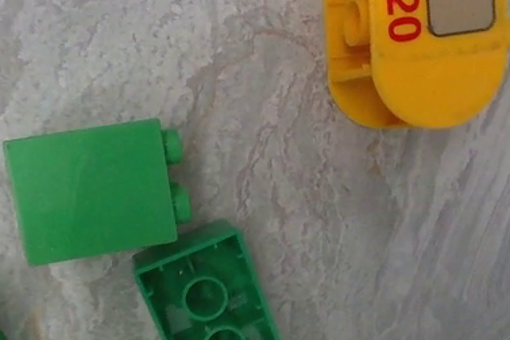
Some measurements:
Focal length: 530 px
> Which is at a greater distance from the camera, the green lego located at column 95, row 190 or the green brick located at column 203, row 293?
the green brick
> Checking: how far is the green brick located at column 203, row 293 from the green lego located at column 95, row 190?
about 1.9 inches
> From this photo, how wide is the green lego located at column 95, row 190?
about 1.5 inches
